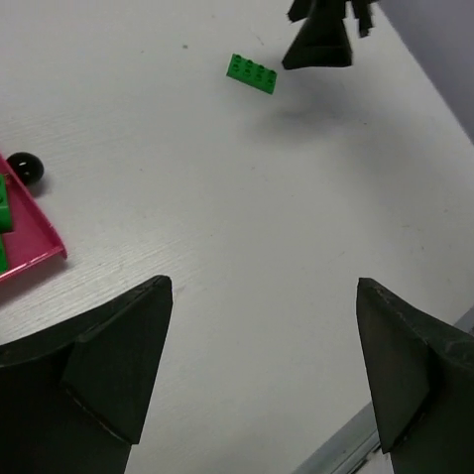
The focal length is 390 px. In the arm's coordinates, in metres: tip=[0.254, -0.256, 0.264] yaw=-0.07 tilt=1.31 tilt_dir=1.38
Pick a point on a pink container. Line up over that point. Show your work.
Pink container: at (33, 242)
Going straight down, the gripper lands at: (164, 355)
Gap right in the picture ≈ -0.127 m
Gap up in the picture ≈ 0.089 m
Picture right, in the arm's axes = (cos(yaw), sin(yaw)) = (cos(-0.07), sin(-0.07)) = (0.998, -0.070)
Picture up, in the arm's axes = (-sin(yaw), cos(yaw)) = (0.070, 0.998)
Move = gap right × picture right + gap up × picture up = -0.127 × (0.998, -0.070) + 0.089 × (0.070, 0.998) = (-0.121, 0.098) m
Target = tip + move = (0.254, -0.256) + (-0.121, 0.098) = (0.133, -0.158) m
Distance to move = √((-0.121)² + 0.098²) = 0.156 m
Lined up to begin with (within 0.02 m)? 0.156 ≥ 0.02, so no
